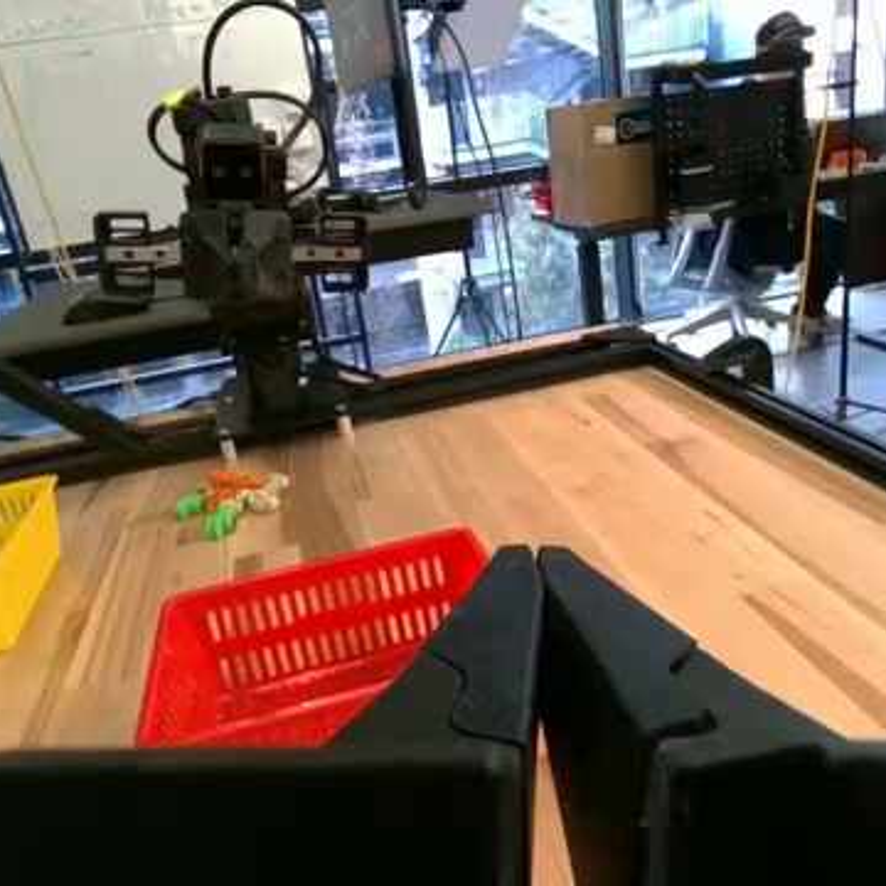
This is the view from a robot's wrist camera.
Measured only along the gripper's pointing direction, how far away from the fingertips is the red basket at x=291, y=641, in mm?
239
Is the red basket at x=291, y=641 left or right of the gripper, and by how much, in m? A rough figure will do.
left: 0.10
